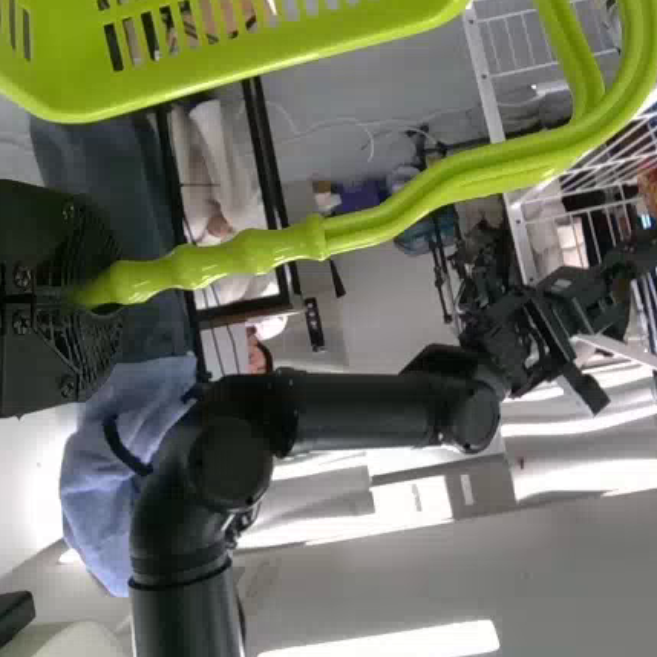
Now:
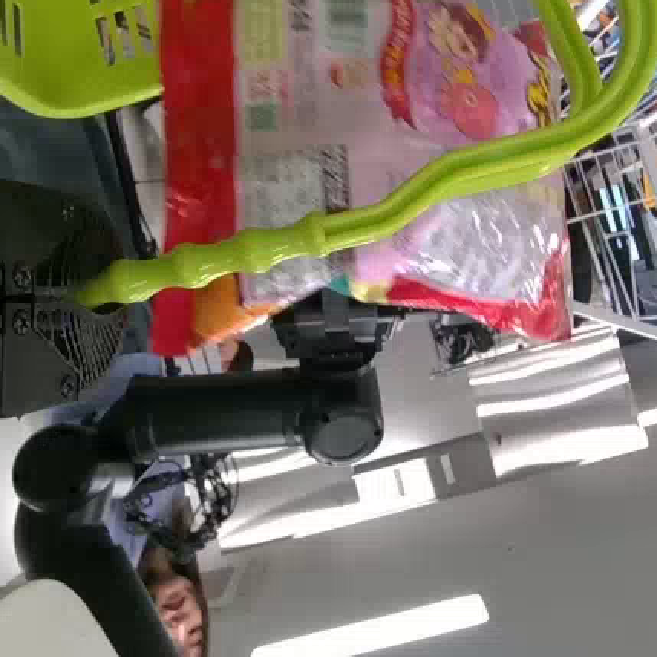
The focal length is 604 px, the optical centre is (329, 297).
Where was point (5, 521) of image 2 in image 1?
[25, 500]
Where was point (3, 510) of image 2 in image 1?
[25, 490]
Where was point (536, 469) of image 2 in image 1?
[560, 496]
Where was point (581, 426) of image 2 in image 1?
[607, 456]
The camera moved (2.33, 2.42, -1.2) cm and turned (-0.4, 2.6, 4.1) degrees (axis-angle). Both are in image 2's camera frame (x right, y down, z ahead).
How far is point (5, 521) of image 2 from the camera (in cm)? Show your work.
Match in image 1: (25, 500)
Lens distortion: small
With the camera's turn undone = (25, 500) rotated by (0.4, -2.6, -4.1) degrees = (6, 523)
Parallax in y = 523 - 521 = 2 px, too small to triangulate
Depth ≈ 440.7 cm
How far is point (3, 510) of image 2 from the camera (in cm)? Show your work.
Match in image 1: (25, 490)
Lens distortion: small
With the camera's turn undone = (25, 490) rotated by (0.4, -2.6, -4.1) degrees = (6, 513)
Parallax in x = 6 - 3 = 3 px, too small to triangulate
Depth ≈ 441.1 cm
